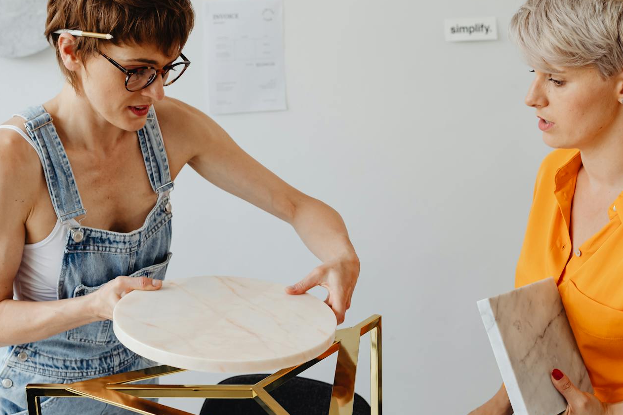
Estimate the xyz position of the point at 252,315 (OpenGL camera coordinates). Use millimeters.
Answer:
(-90, -165, -1143)

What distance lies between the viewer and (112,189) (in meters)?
1.49

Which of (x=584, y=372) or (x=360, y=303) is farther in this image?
(x=360, y=303)

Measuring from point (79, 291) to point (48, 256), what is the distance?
9cm

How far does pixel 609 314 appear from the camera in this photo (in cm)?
133

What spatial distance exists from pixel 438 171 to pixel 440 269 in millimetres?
401

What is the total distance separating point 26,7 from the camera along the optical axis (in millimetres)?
2438

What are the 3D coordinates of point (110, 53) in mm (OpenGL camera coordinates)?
(-343, 264, -1289)

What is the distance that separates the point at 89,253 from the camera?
1443 millimetres

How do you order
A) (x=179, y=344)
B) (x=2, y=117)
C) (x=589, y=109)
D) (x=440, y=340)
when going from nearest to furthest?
(x=179, y=344), (x=589, y=109), (x=2, y=117), (x=440, y=340)

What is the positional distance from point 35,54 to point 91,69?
4.36 feet

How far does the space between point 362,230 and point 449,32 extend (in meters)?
0.81

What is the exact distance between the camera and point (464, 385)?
3.17 metres

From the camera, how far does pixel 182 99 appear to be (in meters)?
2.67

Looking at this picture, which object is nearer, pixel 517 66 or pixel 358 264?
pixel 358 264

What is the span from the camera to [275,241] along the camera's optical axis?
2.84 metres

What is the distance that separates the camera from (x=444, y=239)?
9.88 ft

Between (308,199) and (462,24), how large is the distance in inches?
57.4

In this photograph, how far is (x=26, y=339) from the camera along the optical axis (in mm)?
1341

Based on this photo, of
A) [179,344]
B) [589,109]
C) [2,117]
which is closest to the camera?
[179,344]

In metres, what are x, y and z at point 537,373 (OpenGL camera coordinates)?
(0.37, -0.27, -1.22)

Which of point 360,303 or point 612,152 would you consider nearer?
point 612,152

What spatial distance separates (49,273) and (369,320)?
62cm
